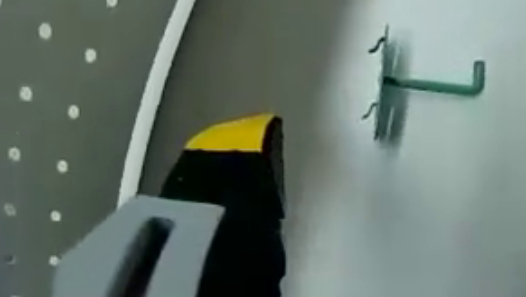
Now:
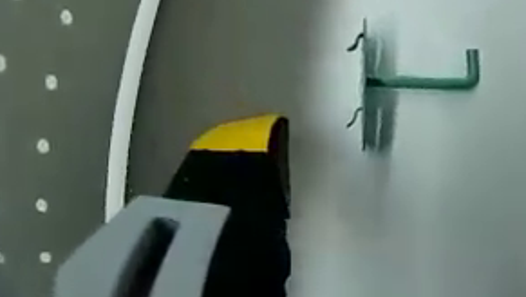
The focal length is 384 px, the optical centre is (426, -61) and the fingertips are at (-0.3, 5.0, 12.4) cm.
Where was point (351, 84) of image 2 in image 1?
[369, 82]
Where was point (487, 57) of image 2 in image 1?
[493, 67]
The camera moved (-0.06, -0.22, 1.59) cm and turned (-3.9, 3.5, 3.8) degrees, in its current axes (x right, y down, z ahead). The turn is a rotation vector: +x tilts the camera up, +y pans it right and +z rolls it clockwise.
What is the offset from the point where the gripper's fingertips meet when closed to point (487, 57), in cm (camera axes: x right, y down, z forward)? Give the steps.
Same point in image 1: (493, 67)
Lens distortion: too large to triangulate
Estimated depth ≈ 13.5 cm
Right of the camera ≈ 2.2 cm
Down from the camera ≈ 4.3 cm
From the fingertips = (right, down, depth) - fingertips = (2.2, 4.3, 13.5) - (-0.3, 5.0, 12.4) = (2.5, -0.7, 1.1) cm
Would closing now pinch that exact spot? maybe
